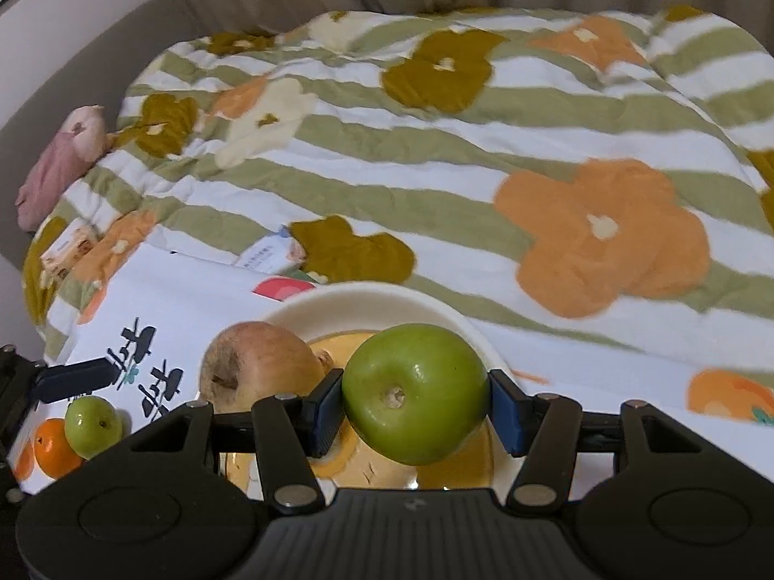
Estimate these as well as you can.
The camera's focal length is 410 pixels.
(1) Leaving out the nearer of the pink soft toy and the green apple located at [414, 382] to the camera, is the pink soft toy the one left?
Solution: Yes
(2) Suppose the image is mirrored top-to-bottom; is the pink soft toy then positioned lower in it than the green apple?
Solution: Yes
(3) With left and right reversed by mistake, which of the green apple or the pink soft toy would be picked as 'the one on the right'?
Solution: The pink soft toy
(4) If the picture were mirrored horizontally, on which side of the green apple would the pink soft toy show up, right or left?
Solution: Right
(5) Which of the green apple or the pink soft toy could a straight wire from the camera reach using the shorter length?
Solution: The green apple
